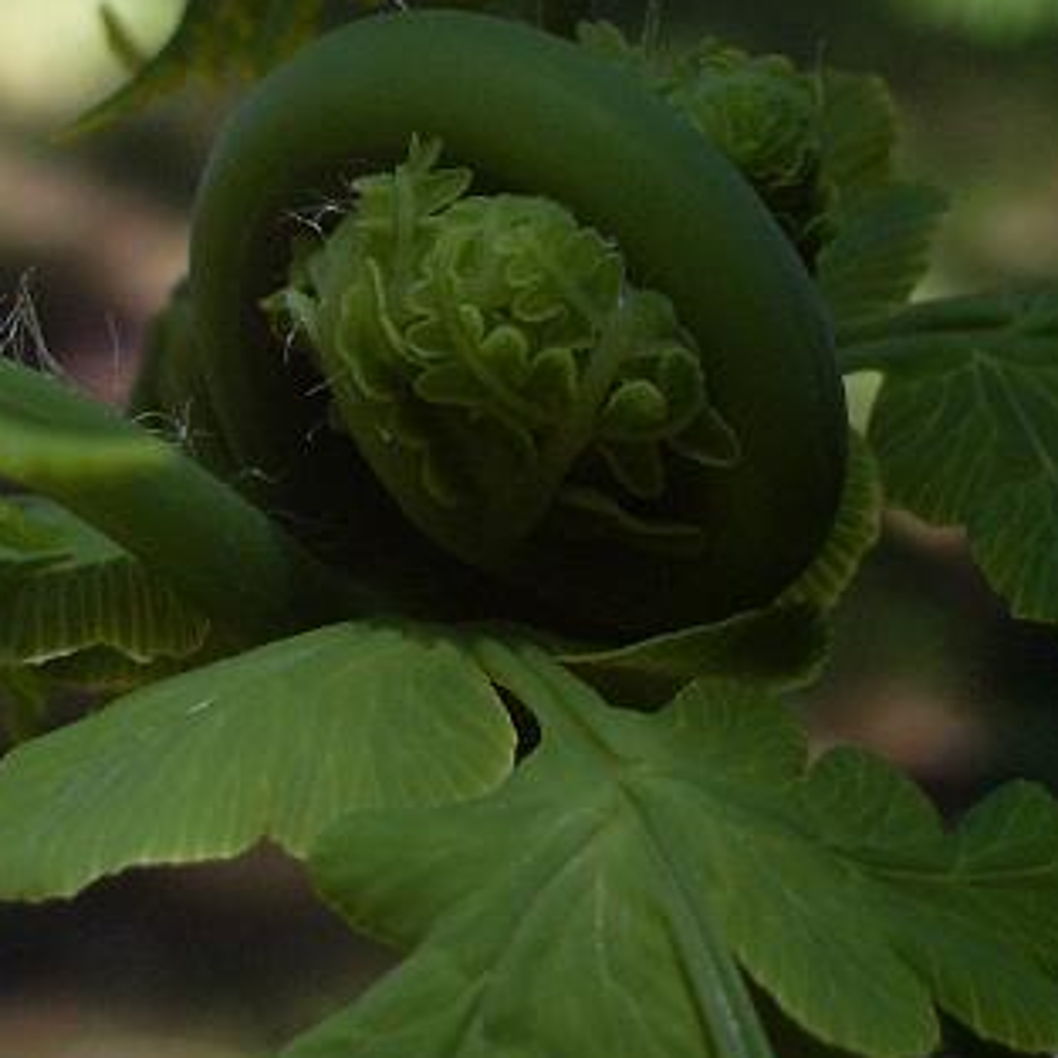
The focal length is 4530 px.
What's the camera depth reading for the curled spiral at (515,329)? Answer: 173 mm
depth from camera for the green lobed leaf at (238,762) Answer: 168 mm
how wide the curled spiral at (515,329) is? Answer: 29 mm
